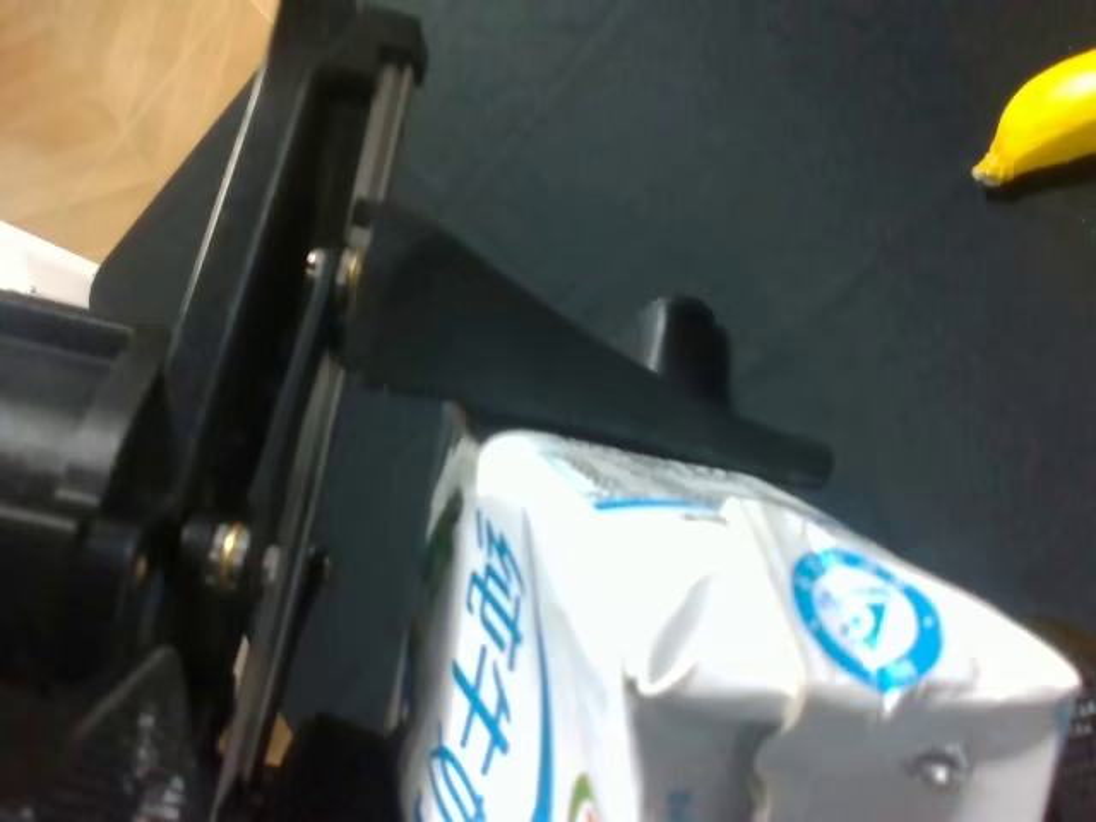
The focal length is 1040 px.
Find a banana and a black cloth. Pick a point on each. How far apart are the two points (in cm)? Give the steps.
Banana: pixel (1048, 124), depth ≈ 36.3 cm
Black cloth: pixel (759, 158), depth ≈ 45.0 cm
Offset in the image plane ≈ 8.3 cm
Depth offset = 45.0 - 36.3 = 8.7 cm
Distance = sqrt(offset in the image plane^2 + depth offset^2) = sqrt(8.3^2 + 8.7^2) = 12.0 cm
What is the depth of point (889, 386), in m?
0.391
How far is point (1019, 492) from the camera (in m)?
0.359
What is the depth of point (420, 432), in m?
0.508
